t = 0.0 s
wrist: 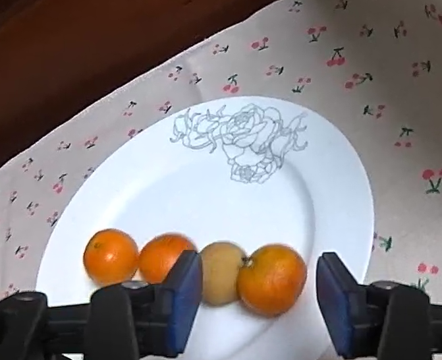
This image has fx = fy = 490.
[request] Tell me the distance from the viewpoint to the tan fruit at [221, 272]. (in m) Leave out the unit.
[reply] 0.221
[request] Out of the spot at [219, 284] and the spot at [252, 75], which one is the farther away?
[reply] spot at [252, 75]
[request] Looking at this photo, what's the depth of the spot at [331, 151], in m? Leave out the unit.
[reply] 0.249
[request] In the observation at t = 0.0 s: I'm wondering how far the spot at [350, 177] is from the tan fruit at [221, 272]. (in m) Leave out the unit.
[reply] 0.076
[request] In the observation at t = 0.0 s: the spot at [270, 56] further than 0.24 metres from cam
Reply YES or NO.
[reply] YES
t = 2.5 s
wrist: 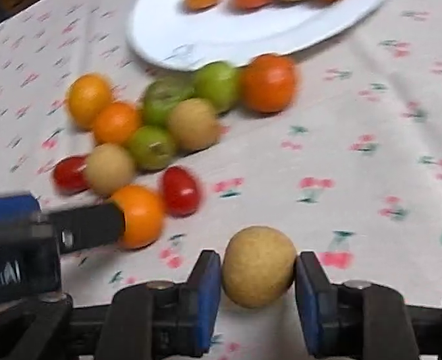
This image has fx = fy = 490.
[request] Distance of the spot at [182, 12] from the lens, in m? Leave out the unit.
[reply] 0.353
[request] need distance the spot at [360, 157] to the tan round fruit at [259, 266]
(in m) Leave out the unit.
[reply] 0.096
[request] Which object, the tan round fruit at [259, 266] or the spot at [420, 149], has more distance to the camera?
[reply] spot at [420, 149]
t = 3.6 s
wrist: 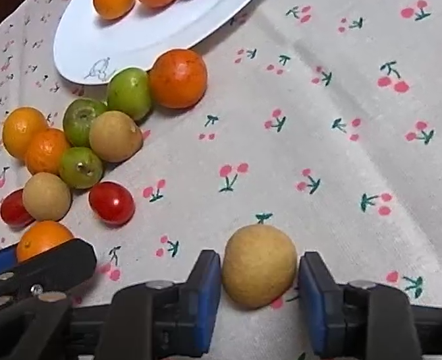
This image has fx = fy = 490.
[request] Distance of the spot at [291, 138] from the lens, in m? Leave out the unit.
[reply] 0.208
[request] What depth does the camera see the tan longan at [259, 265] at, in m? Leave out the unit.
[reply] 0.152
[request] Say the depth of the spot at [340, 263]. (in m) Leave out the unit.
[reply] 0.166
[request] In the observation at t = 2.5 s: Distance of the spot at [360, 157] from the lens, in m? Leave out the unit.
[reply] 0.217
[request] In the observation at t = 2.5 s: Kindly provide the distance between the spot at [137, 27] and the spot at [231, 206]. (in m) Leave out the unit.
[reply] 0.183
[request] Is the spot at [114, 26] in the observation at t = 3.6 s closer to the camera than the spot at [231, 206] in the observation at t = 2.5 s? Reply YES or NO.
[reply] NO
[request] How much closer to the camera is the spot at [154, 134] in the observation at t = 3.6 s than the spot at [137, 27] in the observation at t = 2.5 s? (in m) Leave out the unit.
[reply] 0.088
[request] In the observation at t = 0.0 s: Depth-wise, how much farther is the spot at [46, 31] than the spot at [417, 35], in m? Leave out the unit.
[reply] 0.110
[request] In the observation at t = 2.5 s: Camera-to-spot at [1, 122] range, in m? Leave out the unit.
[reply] 0.379
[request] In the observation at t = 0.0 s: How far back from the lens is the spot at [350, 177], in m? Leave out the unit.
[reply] 0.232
